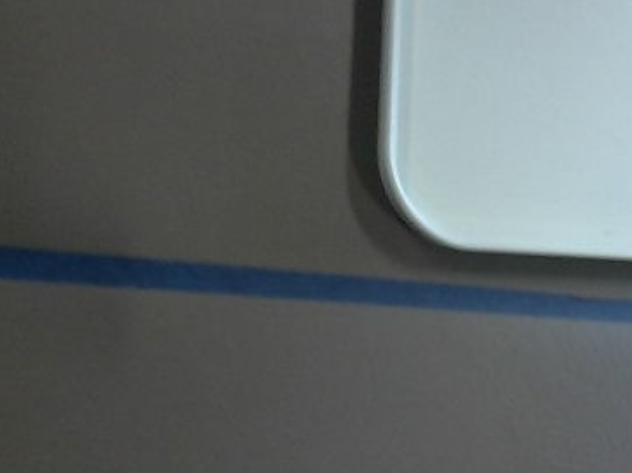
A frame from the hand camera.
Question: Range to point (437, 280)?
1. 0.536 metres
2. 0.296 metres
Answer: 2

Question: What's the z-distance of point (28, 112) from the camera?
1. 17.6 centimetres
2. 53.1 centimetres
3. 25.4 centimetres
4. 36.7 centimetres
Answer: 3

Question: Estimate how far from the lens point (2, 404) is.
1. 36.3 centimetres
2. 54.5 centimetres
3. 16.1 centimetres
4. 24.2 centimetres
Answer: 4

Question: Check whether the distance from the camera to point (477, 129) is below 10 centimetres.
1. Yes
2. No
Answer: 2

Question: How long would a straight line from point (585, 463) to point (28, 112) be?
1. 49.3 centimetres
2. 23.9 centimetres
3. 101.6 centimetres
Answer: 2

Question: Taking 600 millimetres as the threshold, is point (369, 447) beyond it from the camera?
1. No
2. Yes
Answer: 1

